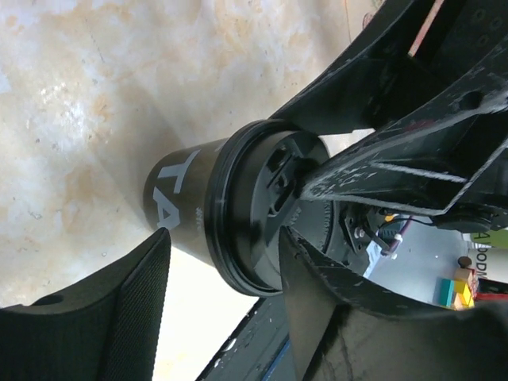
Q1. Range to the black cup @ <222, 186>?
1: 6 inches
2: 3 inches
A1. 1

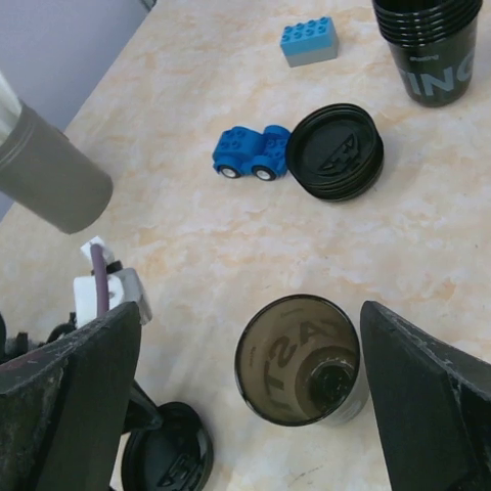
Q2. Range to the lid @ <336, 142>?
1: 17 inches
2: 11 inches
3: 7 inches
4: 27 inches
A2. 1

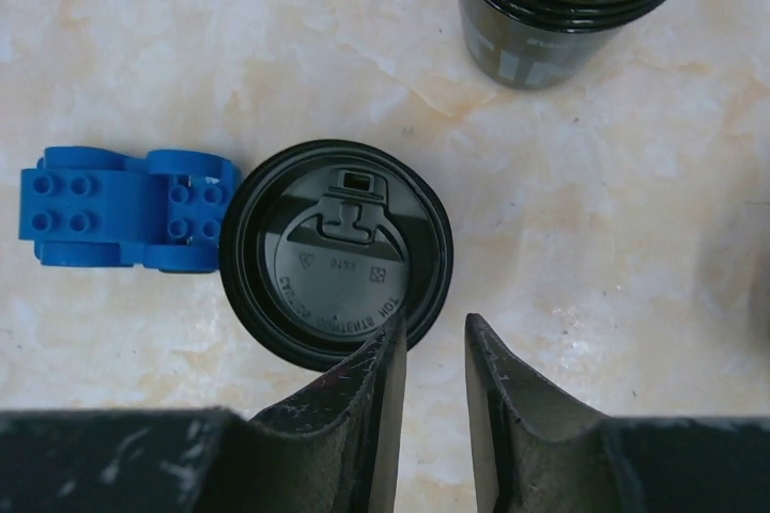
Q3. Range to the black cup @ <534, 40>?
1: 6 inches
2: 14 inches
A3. 1

